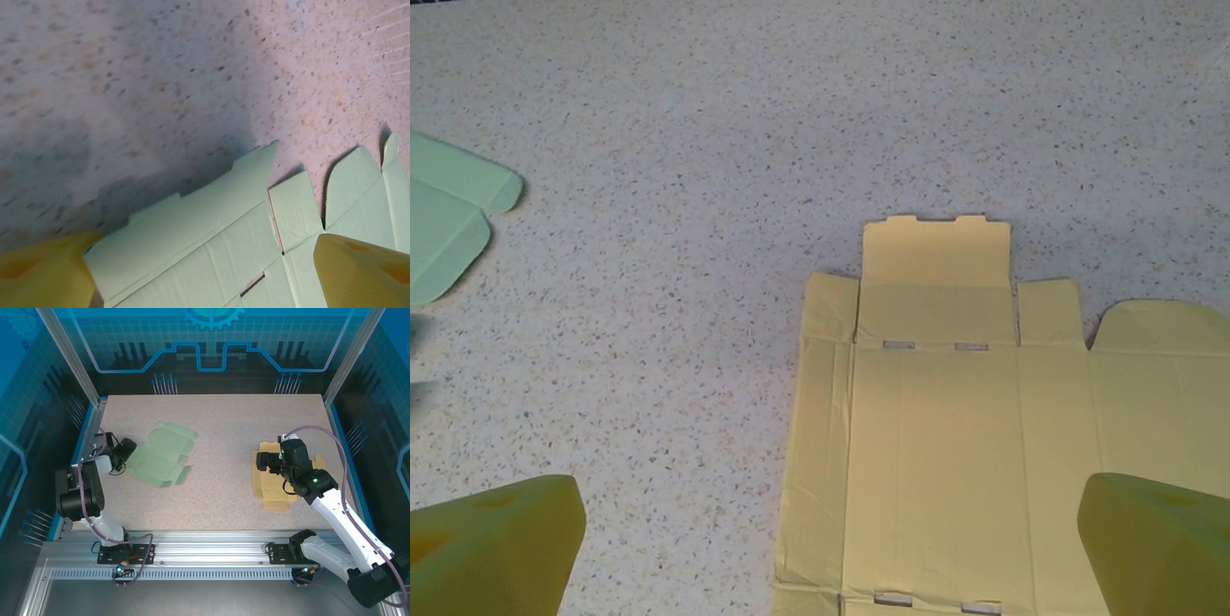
Operator: Of point x=525, y=254 and the yellow sheet near x=961, y=449, which is a longer way from the camera?
Robot: Point x=525, y=254
Operator: Say whether the green box near x=449, y=219 sits closer to the lens than point x=475, y=48 does. True or false?
Robot: True
Operator: In this image, which is closer: point x=1101, y=396 or point x=1122, y=173?
Robot: Point x=1101, y=396
Operator: how far away is point x=599, y=324 from the camera in this shot
I need it in centimeters. No need to be exact.
Robot: Roughly 35 cm
Operator: What's the spatial distance between the green box near x=449, y=219 and the yellow sheet near x=961, y=449 in centimeters? No need to be exact.
Robot: Roughly 44 cm
